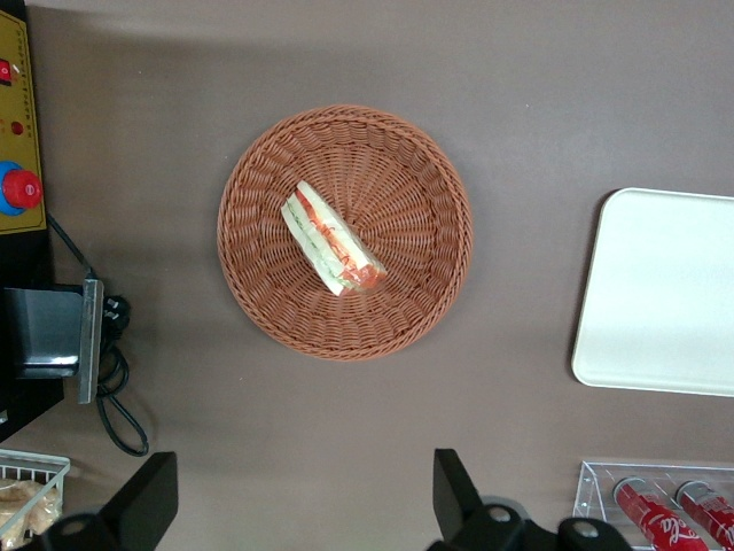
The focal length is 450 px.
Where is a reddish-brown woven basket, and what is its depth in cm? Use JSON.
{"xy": [371, 163], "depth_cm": 53.7}
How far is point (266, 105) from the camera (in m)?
0.534
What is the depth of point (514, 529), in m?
0.097
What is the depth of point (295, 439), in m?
0.625
